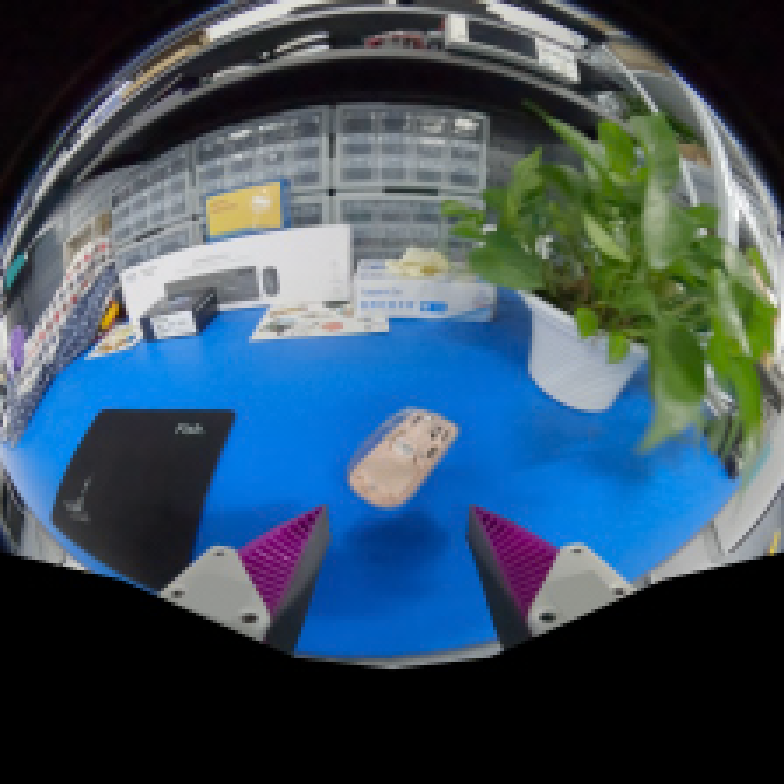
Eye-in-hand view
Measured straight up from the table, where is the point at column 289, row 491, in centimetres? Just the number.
0.0
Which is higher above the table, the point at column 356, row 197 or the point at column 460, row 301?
point at column 356, row 197
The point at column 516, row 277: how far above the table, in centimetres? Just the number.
13.3
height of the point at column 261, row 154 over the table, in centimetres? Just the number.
30.3
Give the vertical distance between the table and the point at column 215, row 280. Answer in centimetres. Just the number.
6.9
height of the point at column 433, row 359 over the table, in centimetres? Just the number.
0.0
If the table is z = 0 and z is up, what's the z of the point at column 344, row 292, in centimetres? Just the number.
2.0
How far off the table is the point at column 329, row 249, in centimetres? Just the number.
10.1
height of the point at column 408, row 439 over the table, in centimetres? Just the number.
1.8
